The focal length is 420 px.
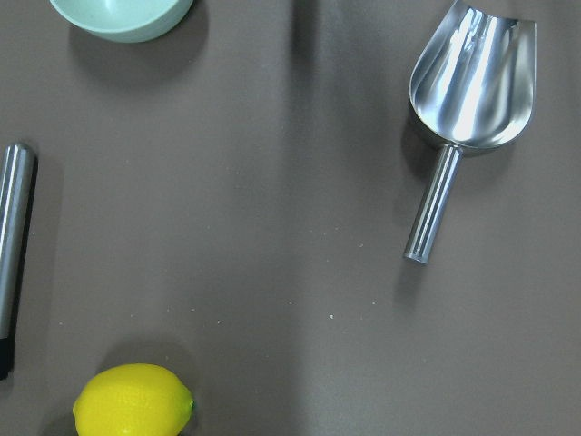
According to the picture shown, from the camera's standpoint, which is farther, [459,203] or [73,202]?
[73,202]

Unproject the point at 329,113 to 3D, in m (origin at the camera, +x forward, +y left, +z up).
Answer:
(0.374, -0.034, 0.092)

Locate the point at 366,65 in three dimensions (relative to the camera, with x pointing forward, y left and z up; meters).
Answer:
(0.377, -0.067, 0.135)

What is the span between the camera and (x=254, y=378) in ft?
1.16

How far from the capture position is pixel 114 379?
313 millimetres

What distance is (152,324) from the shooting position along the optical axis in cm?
36.4

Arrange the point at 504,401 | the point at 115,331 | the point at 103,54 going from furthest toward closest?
the point at 103,54
the point at 115,331
the point at 504,401

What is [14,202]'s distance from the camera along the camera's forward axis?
367 millimetres

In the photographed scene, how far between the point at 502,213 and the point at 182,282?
0.28 meters

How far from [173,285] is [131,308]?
0.139ft

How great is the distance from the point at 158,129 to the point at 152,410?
235 mm

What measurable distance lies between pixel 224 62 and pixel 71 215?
0.648 ft

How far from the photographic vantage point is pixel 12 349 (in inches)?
14.57

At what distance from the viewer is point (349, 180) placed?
36.6 centimetres

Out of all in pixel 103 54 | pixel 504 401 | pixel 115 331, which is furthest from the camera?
pixel 103 54

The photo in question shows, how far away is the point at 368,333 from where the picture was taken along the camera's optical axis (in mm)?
351

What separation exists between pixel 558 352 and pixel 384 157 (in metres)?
0.21

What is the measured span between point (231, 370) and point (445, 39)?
33.0 cm

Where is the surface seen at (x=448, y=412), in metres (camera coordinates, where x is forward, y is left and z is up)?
(0.339, -0.127, -0.159)

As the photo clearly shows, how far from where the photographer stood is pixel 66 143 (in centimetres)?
38.8

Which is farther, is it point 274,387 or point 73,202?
point 73,202

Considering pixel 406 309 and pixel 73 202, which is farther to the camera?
pixel 73 202

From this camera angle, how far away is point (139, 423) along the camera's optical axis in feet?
0.98
